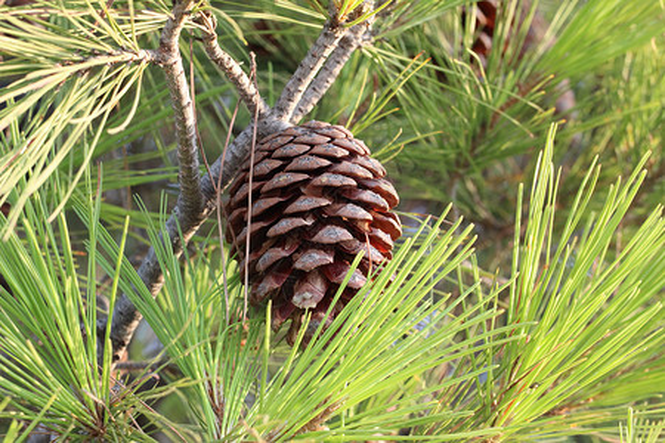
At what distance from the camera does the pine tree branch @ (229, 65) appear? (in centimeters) 43.8 centimeters or so.
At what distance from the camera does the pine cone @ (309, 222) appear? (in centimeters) 43.1 centimeters or so.
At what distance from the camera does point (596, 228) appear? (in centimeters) 42.3 centimeters or so.
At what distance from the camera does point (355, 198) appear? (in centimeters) 43.7 centimeters or so.
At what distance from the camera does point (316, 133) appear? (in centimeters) 45.8 centimeters or so.
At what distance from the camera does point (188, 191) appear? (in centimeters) 46.3 centimeters or so.
